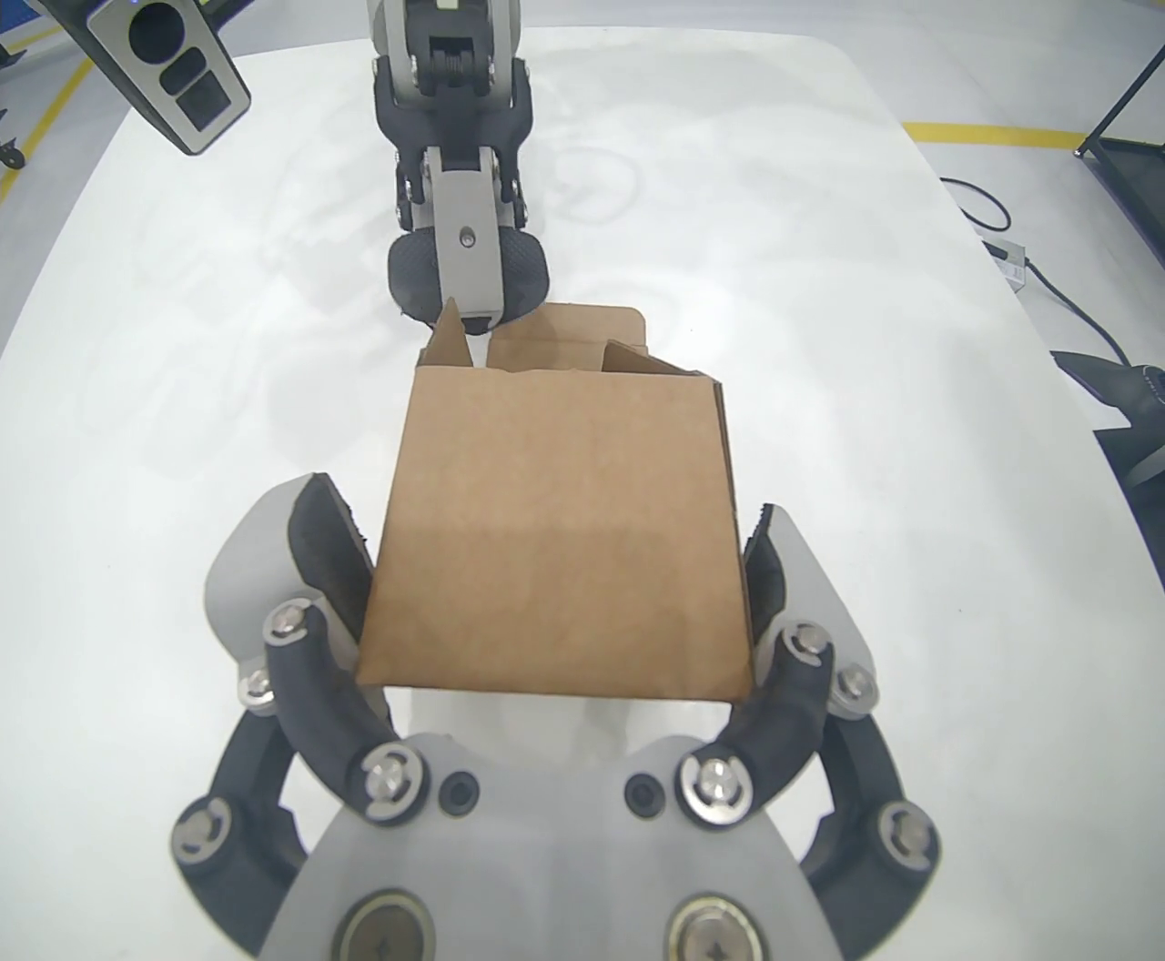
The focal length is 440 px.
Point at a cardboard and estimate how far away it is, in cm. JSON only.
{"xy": [560, 545], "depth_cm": 9.8}
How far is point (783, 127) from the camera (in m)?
0.293
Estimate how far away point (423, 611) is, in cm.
9.2
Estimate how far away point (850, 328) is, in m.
0.227
